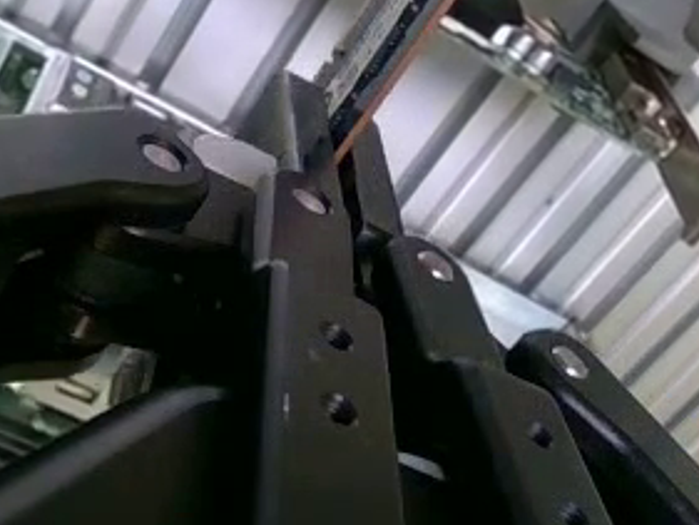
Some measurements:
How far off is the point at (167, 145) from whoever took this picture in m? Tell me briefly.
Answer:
Roughly 0.110 meters.
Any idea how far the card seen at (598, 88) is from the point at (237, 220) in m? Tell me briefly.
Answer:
About 0.256 meters.
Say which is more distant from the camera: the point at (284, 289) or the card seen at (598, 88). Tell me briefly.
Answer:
The card seen at (598, 88), I'd say.
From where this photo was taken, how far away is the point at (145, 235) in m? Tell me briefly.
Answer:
0.100 meters.
